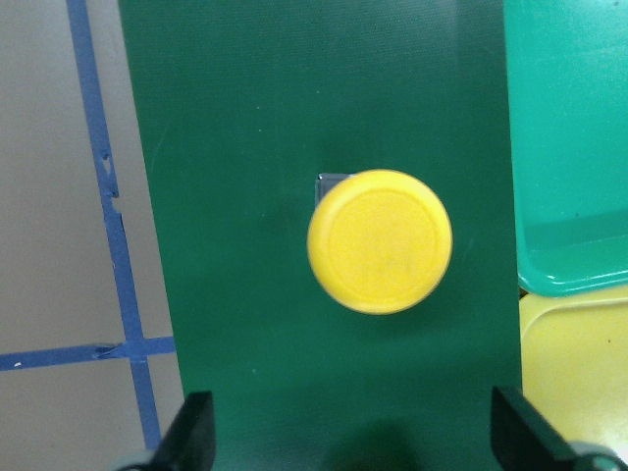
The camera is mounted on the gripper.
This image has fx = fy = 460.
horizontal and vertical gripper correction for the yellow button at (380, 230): 0.3 inches right, 2.4 inches up
